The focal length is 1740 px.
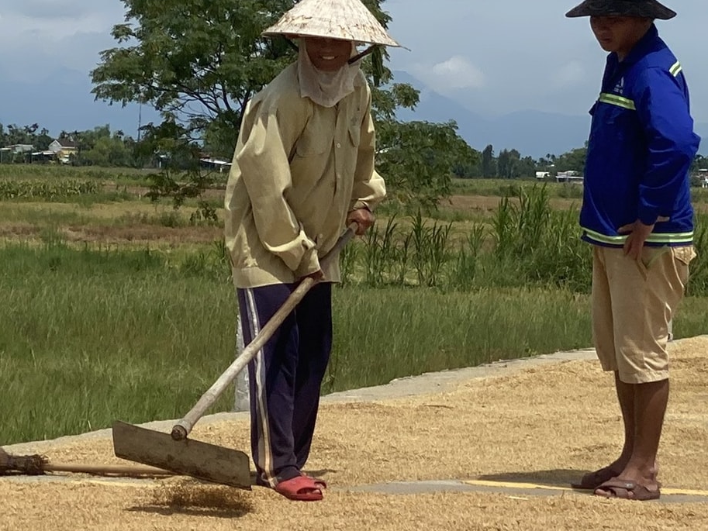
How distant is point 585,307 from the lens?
18991mm

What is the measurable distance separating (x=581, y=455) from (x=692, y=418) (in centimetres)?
166

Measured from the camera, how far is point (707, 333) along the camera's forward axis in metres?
17.1

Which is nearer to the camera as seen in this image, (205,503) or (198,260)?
(205,503)

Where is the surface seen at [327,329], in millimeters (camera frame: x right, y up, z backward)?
(-110, -268, -7433)

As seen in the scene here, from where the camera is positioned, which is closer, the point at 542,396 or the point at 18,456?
the point at 18,456

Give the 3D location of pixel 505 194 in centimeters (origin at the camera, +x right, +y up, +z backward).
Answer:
(223, 105, -2565)

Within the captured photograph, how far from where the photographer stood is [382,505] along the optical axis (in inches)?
265

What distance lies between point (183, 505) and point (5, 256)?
22.5 metres

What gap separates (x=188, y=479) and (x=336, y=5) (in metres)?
2.02

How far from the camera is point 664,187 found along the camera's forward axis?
685 centimetres

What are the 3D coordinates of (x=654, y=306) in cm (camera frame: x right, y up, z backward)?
(124, -17, -715)

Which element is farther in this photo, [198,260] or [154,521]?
[198,260]

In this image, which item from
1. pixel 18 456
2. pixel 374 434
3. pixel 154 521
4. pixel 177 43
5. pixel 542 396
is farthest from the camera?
pixel 177 43

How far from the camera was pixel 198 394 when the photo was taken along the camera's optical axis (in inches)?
441

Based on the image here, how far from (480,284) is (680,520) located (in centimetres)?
1624

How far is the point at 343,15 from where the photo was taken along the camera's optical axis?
7.11 m

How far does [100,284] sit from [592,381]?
943 cm

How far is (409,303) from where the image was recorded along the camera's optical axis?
57.3ft

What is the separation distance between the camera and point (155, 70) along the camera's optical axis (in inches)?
1041

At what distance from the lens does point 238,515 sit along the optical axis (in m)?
6.59

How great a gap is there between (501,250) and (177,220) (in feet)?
93.9

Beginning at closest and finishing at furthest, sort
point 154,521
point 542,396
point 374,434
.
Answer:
1. point 154,521
2. point 374,434
3. point 542,396
